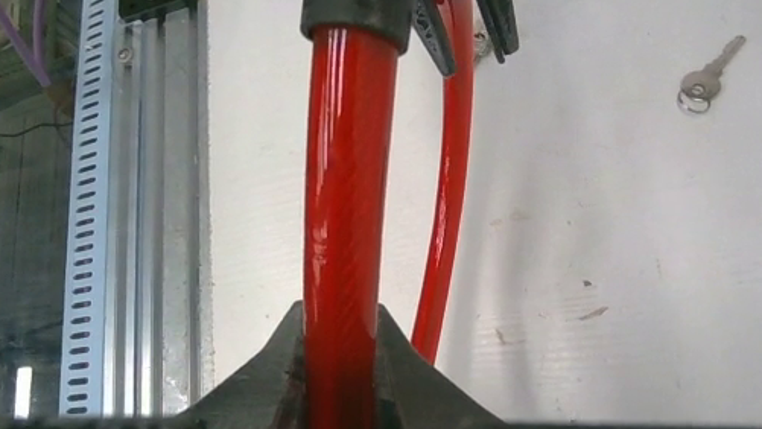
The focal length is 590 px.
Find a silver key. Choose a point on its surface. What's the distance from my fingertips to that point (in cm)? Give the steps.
Where the fingertips would meet: pixel (341, 317), depth ≈ 14.9 cm
Silver key: pixel (701, 84), depth ≈ 31.9 cm
Forward = object depth − fingertip depth = 31.9 − 14.9 = 17.0 cm
Right of the fingertips ≈ 19.4 cm
Down from the fingertips ≈ -10.6 cm
Distance = √(forward² + right² + down²) = √(17.0² + 19.4² + (-10.6)²) = 27.9 cm
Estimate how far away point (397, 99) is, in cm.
38.1
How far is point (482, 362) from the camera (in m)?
0.326
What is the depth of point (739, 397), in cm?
28.2
